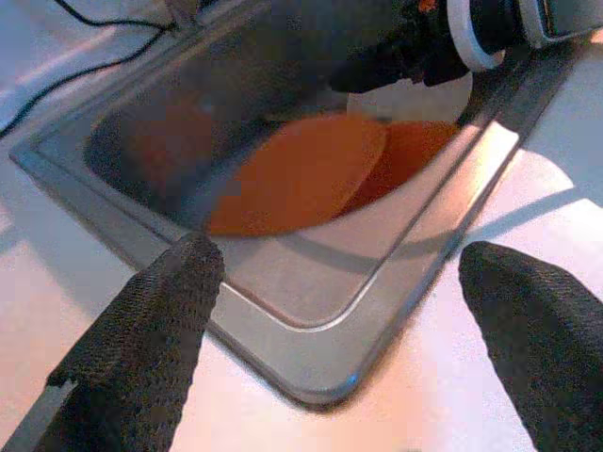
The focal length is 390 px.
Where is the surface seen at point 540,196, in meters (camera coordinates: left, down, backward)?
(-0.100, -0.013, -0.160)

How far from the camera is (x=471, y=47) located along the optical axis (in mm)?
237

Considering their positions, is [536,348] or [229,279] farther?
[229,279]

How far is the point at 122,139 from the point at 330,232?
1.013ft

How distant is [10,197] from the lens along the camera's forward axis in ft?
1.085

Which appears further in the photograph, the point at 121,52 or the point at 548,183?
the point at 121,52

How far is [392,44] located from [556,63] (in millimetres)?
103

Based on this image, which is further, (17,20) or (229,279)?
(17,20)

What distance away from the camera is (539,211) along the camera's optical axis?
0.510 ft

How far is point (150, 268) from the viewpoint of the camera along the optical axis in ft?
0.274

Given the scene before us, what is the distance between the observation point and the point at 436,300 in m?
0.143

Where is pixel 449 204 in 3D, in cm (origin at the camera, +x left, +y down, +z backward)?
(-6.6, -1.0, -17.0)

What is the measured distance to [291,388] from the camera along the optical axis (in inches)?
5.42

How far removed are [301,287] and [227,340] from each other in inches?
1.51

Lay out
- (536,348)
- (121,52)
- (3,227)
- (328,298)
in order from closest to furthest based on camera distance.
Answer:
(536,348), (328,298), (3,227), (121,52)

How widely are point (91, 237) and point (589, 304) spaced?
0.268m

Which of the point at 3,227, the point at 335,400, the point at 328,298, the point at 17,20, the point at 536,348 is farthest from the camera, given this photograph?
the point at 17,20

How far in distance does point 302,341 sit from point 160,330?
87 mm

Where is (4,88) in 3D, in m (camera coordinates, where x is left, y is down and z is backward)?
(0.323, -0.150, -0.409)

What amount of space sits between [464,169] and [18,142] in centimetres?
43.9

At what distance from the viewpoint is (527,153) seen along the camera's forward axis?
17.6 centimetres

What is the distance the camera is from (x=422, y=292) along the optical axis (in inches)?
5.81

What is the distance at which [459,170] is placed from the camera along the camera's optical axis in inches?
7.12
